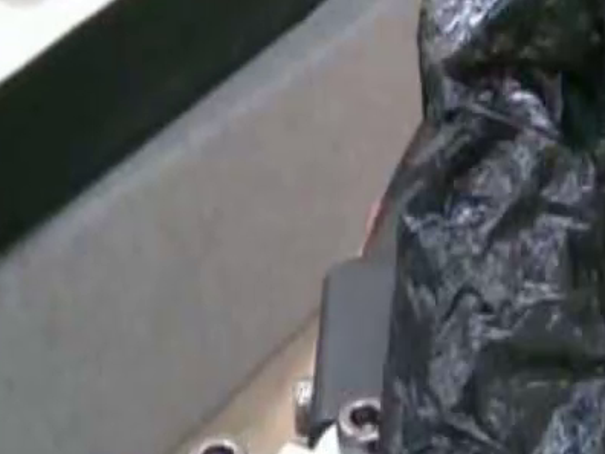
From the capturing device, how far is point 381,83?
2.208ft

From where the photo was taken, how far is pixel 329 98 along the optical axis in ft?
2.021

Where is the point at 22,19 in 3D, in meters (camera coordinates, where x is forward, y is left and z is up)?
(0.350, 0.125, 0.071)

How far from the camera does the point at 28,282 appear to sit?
0.439m

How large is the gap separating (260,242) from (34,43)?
25.1 centimetres

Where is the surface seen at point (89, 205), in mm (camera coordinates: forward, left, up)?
(461, 126, 10)

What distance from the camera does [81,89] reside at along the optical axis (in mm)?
439

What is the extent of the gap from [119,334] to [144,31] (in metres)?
0.147

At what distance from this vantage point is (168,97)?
19.68 inches

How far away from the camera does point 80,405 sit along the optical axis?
0.489 m

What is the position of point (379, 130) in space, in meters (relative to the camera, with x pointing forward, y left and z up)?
(0.683, -0.072, 0.067)

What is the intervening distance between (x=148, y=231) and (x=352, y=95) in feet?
0.716

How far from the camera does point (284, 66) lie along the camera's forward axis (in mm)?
573

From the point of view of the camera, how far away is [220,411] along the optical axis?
587 mm

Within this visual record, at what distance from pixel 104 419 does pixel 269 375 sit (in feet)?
0.481

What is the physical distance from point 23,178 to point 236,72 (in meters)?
0.177

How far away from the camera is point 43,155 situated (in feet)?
1.409
